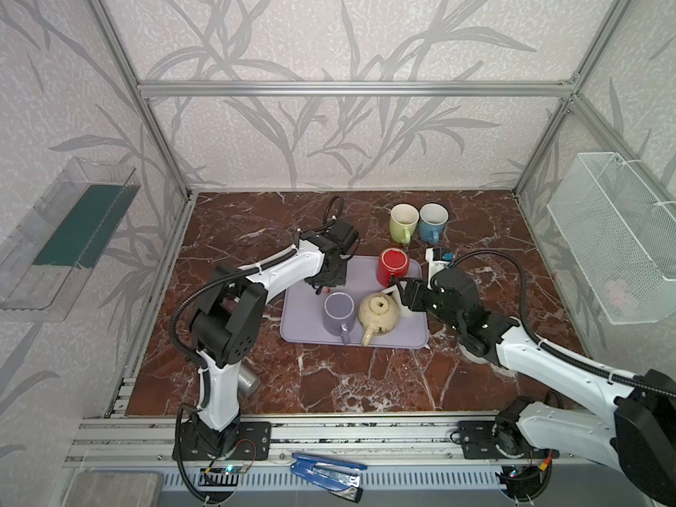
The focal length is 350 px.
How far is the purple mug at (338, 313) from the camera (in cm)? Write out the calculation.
Edge pixels: (338, 291), (338, 335)
True size ≈ 10.5 cm
Size in pixels = 335 − 291 = 44 px
Depth = focal length × true size / size in pixels = 350 × 10.5 / 44 = 83.5 cm
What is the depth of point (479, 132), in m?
1.11
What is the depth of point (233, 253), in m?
1.08
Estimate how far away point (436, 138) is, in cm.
112.6
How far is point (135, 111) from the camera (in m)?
0.99
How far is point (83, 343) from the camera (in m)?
0.79
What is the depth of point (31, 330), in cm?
65.9
